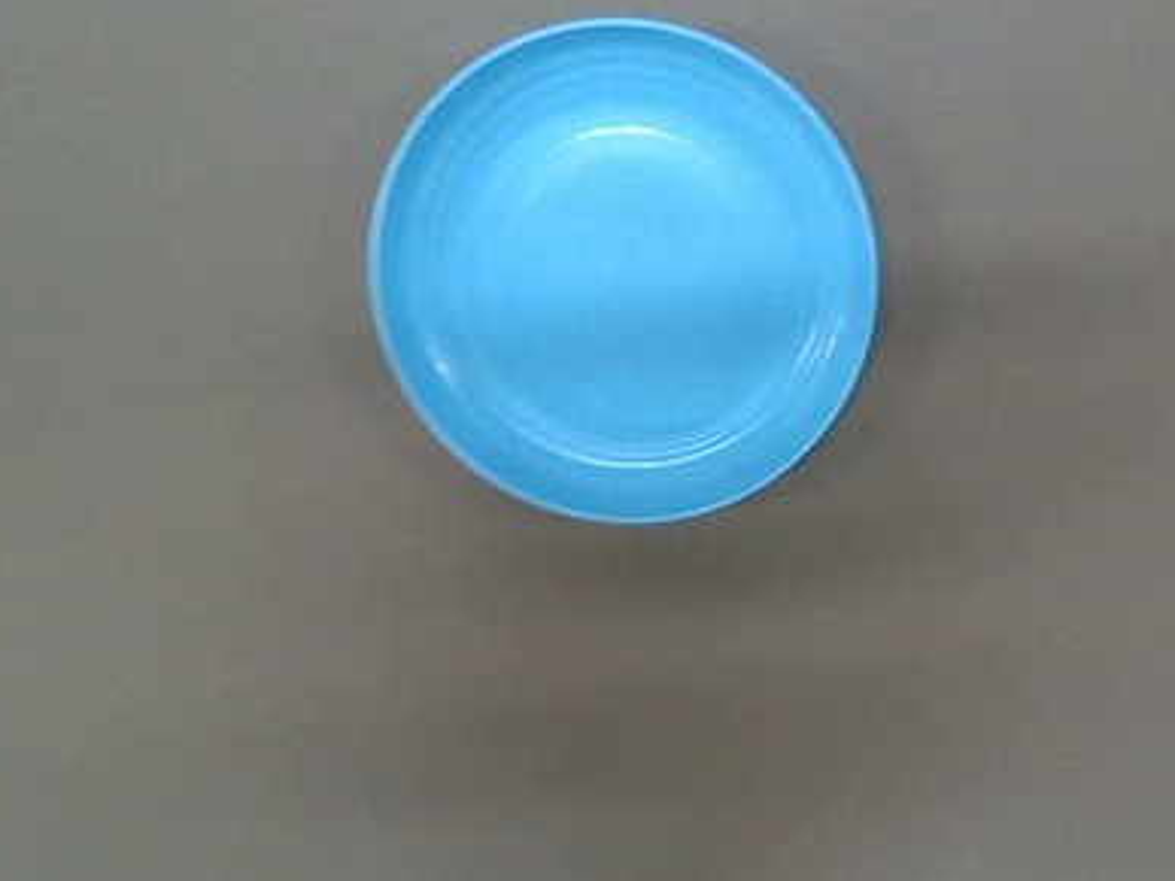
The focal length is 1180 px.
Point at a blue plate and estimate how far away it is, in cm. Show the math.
Pixel: (623, 238)
Edges: (371, 270), (875, 270)
Span in pixels = 875 - 371 = 504 px
Actual span ≈ 19.6 cm
Depth = focal length * actual span / span in pixels = 1180 * 19.6 / 504 = 45.9 cm
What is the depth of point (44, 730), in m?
0.553
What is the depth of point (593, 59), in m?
0.440
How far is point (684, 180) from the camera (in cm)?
46.2
